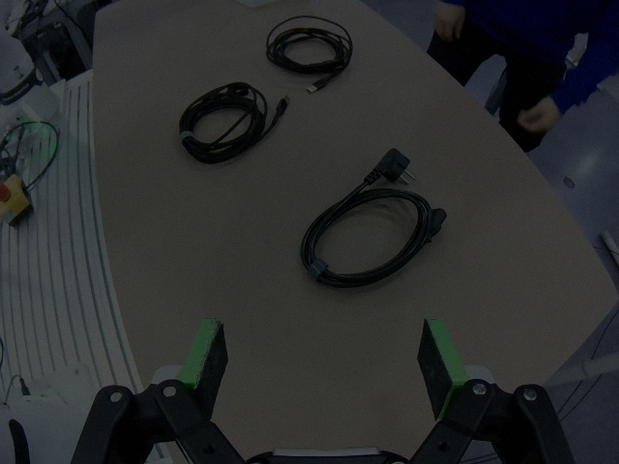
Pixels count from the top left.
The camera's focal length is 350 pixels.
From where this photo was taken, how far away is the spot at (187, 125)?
45.2 centimeters
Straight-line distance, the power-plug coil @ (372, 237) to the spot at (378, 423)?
20.4 centimeters
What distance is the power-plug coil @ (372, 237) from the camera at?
39.5 centimeters
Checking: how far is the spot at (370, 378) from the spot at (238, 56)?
54.5 centimeters
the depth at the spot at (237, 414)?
31.0 centimeters
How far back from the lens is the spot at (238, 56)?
54.9 centimeters
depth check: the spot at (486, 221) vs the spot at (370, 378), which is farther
The spot at (486, 221)
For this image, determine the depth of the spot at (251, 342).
34.3 centimeters
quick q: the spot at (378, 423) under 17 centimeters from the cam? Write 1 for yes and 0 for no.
0
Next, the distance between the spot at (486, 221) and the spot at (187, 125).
42.3 centimeters
